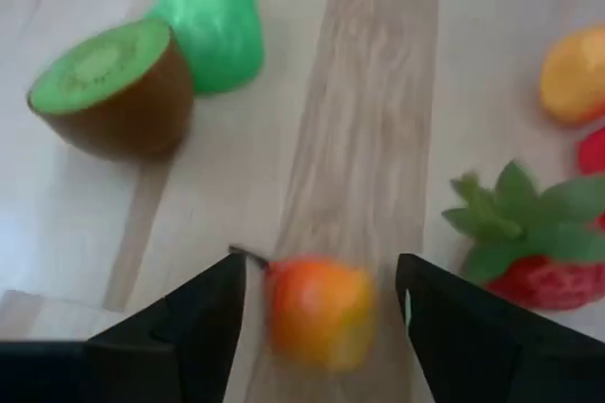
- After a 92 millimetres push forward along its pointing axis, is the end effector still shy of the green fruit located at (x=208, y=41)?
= No.
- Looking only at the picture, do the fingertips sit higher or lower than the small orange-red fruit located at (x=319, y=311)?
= Higher.
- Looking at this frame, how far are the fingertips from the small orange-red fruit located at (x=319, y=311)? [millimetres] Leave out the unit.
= 14
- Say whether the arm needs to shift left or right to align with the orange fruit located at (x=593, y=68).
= right
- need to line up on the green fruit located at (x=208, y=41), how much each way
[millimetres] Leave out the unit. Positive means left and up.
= [+39, +64]
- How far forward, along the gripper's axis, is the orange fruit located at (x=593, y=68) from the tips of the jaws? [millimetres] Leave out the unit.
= 23
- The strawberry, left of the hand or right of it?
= right
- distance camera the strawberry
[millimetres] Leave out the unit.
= 89
